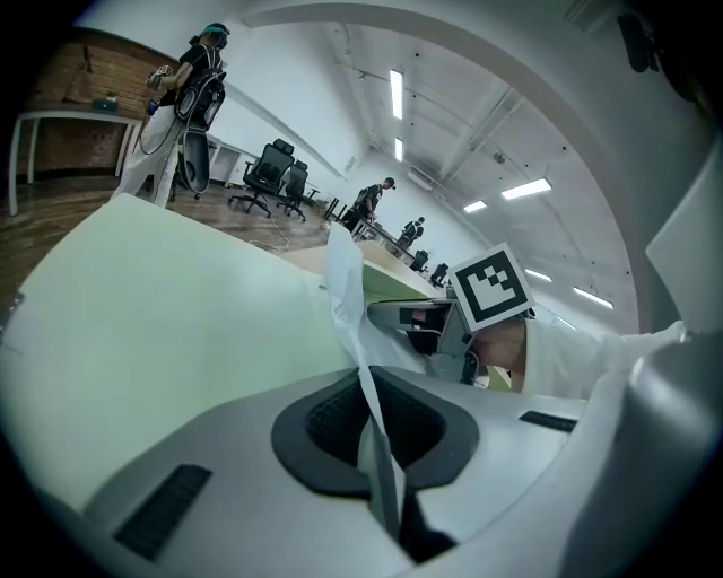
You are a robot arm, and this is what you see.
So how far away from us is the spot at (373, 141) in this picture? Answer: around 4.6 meters
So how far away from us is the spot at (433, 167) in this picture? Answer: around 4.5 meters
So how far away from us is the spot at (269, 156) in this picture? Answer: around 2.0 meters
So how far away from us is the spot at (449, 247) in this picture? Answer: around 5.4 meters
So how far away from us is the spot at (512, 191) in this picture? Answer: around 2.2 meters
